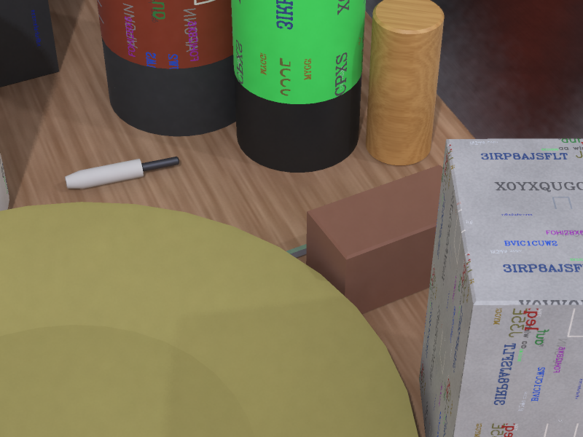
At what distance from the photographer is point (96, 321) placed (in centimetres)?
47.7

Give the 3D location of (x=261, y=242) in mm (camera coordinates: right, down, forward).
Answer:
(-12, 10, 486)

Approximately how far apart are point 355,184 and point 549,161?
0.185 meters

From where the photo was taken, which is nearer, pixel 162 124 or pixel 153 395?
pixel 153 395

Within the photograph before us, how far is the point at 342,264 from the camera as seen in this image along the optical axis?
46.3 cm

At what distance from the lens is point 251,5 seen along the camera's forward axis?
1.649 ft

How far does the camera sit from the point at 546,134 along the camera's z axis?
5.172ft

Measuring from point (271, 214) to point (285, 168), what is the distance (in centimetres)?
3.1

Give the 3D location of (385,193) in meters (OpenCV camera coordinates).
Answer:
(0.039, -0.010, 0.487)

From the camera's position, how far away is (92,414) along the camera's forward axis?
44.2cm

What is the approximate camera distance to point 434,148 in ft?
1.865

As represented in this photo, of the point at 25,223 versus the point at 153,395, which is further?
the point at 25,223

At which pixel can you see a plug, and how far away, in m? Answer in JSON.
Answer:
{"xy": [115, 172], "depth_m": 0.543}

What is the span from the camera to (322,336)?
1.491 feet

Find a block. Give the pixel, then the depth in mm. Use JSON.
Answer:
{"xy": [377, 239], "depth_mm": 466}

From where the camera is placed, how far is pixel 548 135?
1.575 m

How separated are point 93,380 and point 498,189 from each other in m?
0.183

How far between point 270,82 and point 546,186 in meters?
0.191
